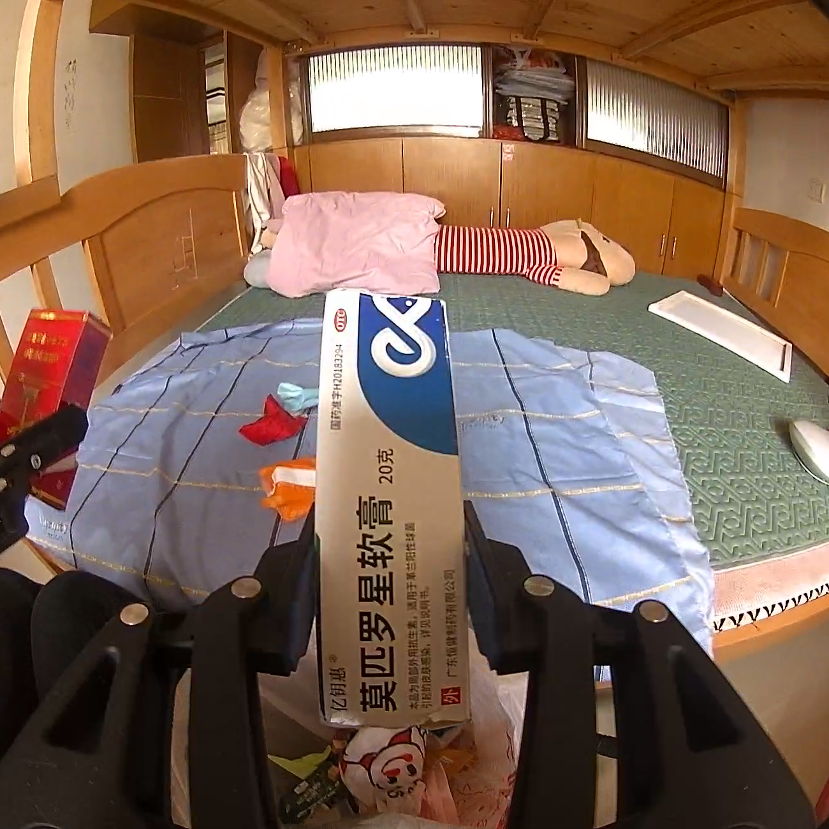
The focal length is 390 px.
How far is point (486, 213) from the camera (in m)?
1.379
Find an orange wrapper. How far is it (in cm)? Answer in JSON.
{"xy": [289, 488], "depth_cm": 41.3}
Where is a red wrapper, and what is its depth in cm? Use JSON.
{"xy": [272, 425], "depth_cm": 54.1}
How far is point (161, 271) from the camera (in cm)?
80.0
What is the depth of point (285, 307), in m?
0.997
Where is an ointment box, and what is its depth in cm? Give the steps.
Pixel: (391, 510)
Endpoints: (315, 510), (463, 505)
Apparent size = √((463 - 315)² + (510 - 505)²) = 148 px
True size ≈ 4.3 cm
Depth = focal length × true size / apparent size = 390 × 4.3 / 148 = 11.3 cm
